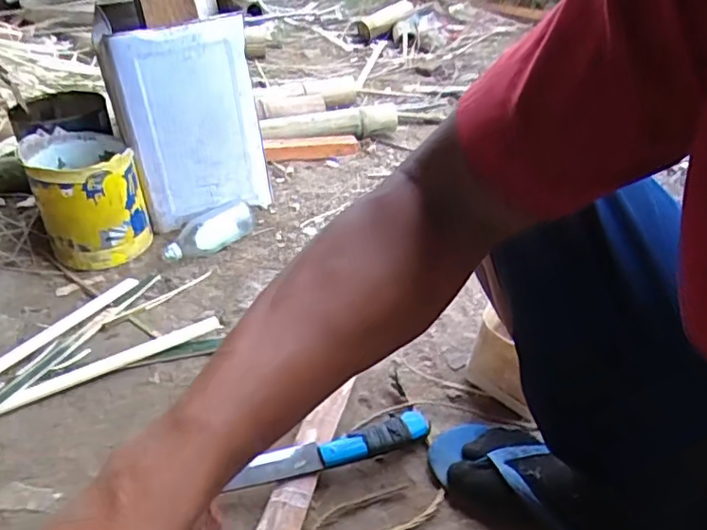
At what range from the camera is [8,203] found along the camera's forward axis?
3.923ft

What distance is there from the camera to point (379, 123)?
60.63 inches

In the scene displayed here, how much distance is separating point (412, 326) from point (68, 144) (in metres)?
0.88

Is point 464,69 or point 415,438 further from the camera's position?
point 464,69

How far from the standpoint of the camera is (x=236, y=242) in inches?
42.01

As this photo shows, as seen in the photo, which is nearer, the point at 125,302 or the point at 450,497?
the point at 450,497

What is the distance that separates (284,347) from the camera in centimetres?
28.6

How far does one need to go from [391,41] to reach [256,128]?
1.53 m

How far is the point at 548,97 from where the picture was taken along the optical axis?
276mm

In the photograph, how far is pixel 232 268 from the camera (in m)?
1.01

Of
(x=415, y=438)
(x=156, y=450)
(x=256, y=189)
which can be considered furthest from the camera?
(x=256, y=189)

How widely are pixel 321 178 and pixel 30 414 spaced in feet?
2.47

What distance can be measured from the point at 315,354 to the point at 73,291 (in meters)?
0.80

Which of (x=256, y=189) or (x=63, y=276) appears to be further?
(x=256, y=189)

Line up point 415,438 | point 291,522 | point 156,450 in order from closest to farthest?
point 156,450, point 291,522, point 415,438

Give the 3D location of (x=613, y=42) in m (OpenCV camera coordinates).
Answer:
(0.113, -0.097, 0.258)

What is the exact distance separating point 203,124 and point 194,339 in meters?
0.39

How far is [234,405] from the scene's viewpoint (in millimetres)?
267

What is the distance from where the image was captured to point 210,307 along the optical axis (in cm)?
93.0

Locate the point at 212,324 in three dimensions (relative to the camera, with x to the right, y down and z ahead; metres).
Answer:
(-0.202, 0.085, 0.854)

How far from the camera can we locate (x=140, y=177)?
3.332 ft

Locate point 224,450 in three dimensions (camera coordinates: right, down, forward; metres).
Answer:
(-0.057, 0.082, 0.263)
